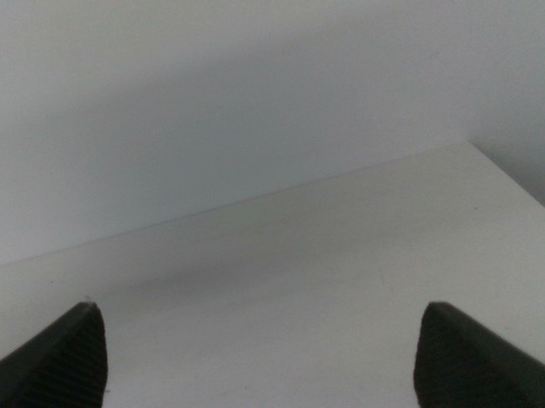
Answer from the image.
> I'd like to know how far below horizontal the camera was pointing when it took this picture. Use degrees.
25
